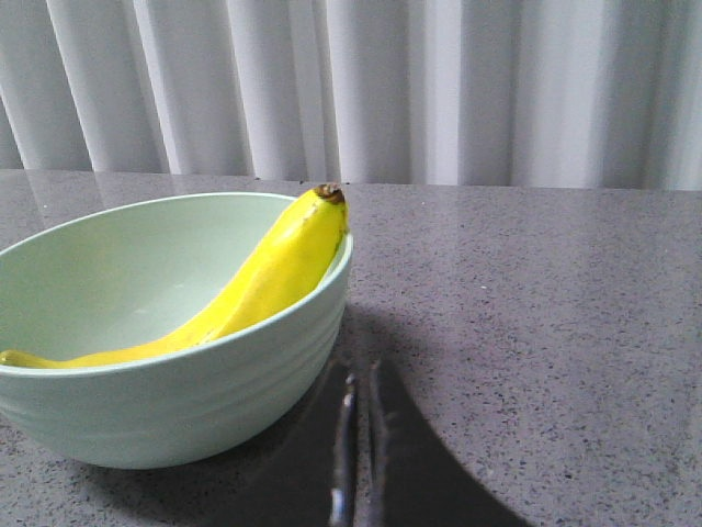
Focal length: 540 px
Prompt: Find out if the surface at x=433, y=438 is farther than 3 centimeters from the camera
A. No B. Yes
Response: B

Prompt: Distance, the surface at x=433, y=438 to the surface at x=633, y=148?
A. 35.4 centimeters B. 61.0 centimeters
Response: B

Prompt: Can you see whether the surface at x=412, y=258 or the surface at x=633, y=148 is farther from the camera?
A. the surface at x=412, y=258 B. the surface at x=633, y=148
Response: B

Prompt: The surface at x=303, y=168 vs the surface at x=281, y=339: is the first one farther from the camera?
A. No B. Yes
Response: B

Prompt: How far apart, point to point, are the surface at x=487, y=360 and the surface at x=412, y=258?
A. 7.6 centimeters B. 15.4 centimeters C. 3.7 centimeters D. 1.8 centimeters
Response: B

Prompt: Which one is closer up, the surface at x=251, y=361 or the surface at x=487, y=360?
A. the surface at x=251, y=361 B. the surface at x=487, y=360
Response: A

